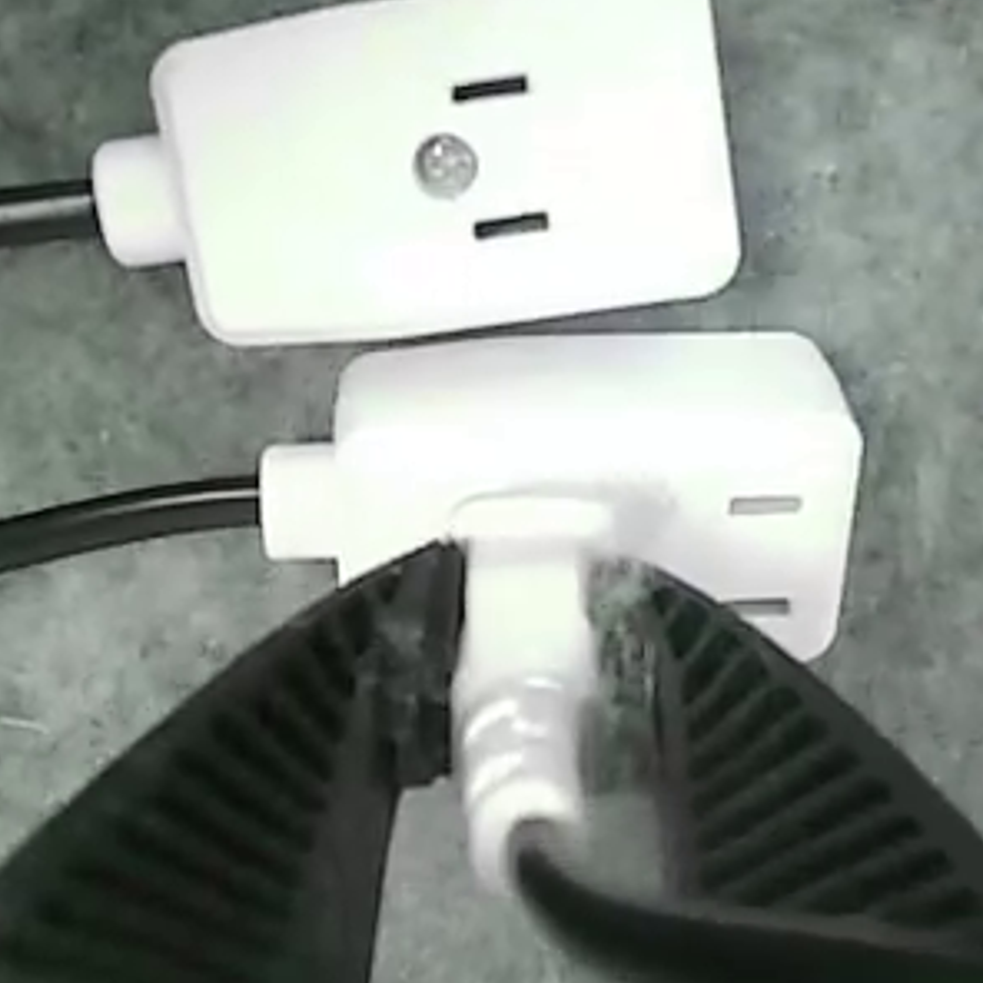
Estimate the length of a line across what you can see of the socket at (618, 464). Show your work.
Actual span ≈ 5.0 cm
Opposite edges: (333, 415), (853, 506)
Apparent span = √((853 − 333)² + (506 − 415)²) = 528 px
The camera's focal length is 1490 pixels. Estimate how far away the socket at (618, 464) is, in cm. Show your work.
Depth = focal length × actual span / apparent span = 1490 × 5.0 / 528 = 14.1 cm
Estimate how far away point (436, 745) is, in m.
0.114
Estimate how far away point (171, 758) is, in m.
0.097
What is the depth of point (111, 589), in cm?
14.2
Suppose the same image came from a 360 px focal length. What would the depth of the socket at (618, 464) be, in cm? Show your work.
Depth = focal length × actual span / apparent span = 360 × 5.0 / 528 = 3.4 cm
